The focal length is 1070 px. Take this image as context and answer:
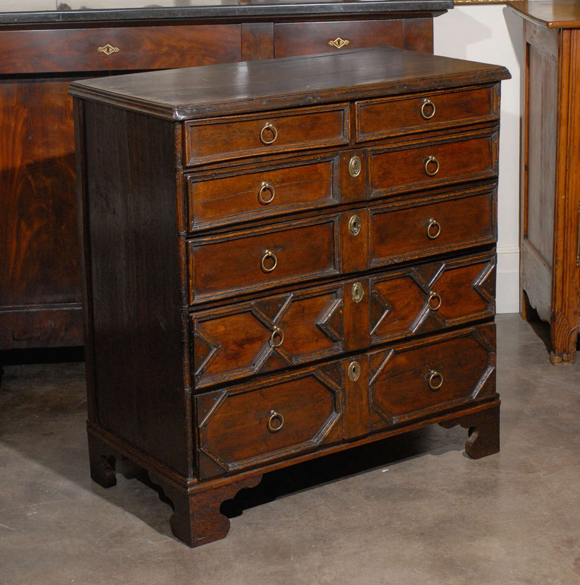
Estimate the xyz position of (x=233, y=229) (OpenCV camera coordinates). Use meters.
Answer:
(-0.13, -0.15, 2.46)

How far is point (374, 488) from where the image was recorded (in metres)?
2.88

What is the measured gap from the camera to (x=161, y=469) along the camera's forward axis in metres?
2.64

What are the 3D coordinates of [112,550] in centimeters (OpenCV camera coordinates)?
(-43, 63, 259)

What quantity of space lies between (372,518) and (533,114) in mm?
1882

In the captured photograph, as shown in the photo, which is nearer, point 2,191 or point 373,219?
point 373,219

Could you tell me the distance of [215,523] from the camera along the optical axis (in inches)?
103

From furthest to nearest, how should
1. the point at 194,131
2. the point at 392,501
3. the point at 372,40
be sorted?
the point at 372,40, the point at 392,501, the point at 194,131

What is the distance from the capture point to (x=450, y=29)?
13.2 ft

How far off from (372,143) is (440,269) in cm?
42

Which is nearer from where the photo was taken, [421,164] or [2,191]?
[421,164]

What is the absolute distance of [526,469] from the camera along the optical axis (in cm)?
296

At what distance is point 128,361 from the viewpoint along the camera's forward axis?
2711mm

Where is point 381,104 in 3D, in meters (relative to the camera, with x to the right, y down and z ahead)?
(0.22, -0.46, 2.61)

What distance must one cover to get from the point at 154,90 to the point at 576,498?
150 cm

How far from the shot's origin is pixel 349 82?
103 inches

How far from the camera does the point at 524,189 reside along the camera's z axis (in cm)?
411

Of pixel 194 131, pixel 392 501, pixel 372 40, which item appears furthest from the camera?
pixel 372 40

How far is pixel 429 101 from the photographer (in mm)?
2680

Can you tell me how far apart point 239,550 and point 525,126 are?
2168 millimetres

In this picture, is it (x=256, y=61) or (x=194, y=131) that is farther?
(x=256, y=61)

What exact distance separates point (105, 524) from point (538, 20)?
84.3 inches

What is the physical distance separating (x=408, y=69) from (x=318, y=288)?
63 cm
